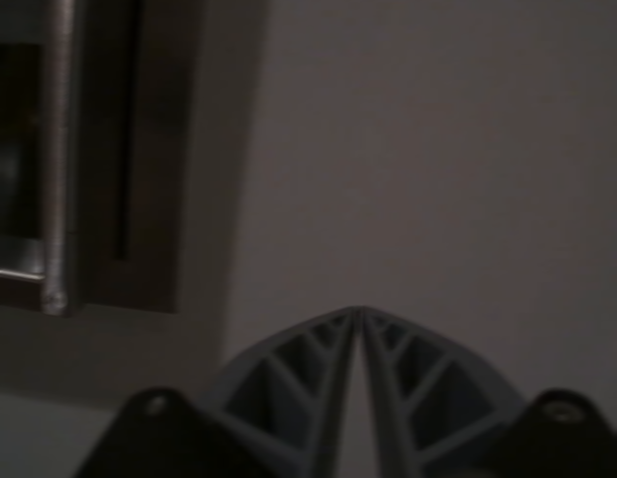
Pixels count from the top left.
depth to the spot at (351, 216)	8.8 in.
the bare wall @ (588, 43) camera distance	7.7 in.
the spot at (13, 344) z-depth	9.4 in.
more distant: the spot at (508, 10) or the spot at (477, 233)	The spot at (477, 233).
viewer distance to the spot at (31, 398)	9.9 in.
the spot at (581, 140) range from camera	8.3 in.
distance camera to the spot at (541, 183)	8.6 in.
